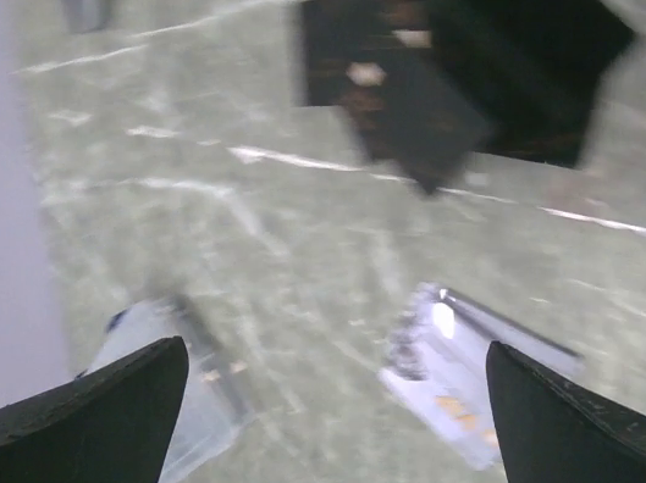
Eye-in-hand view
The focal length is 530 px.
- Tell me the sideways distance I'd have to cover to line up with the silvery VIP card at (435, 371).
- Right 5.3 centimeters.
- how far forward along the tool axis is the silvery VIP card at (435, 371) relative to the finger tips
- Approximately 8.3 centimeters.
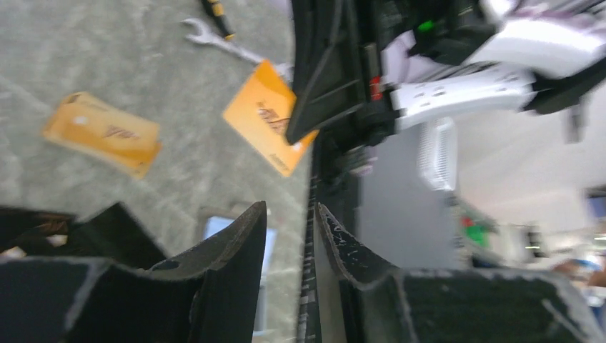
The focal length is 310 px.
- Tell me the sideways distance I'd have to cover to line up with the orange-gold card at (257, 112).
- Left 2.7 centimeters.
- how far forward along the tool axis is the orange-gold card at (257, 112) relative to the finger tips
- Approximately 9.4 centimeters.
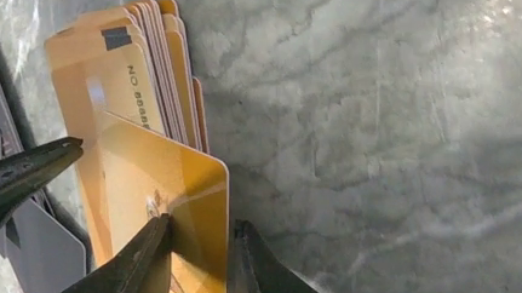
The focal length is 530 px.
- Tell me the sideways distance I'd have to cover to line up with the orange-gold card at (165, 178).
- Left 1.0 centimeters.
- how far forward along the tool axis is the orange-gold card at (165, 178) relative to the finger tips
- Approximately 0.8 centimeters.
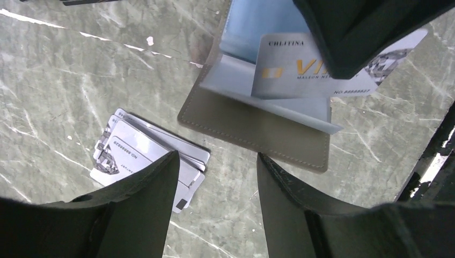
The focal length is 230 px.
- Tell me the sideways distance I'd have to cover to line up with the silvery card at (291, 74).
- Right 4.4 centimeters.
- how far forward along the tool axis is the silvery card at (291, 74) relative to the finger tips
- Approximately 3.1 centimeters.
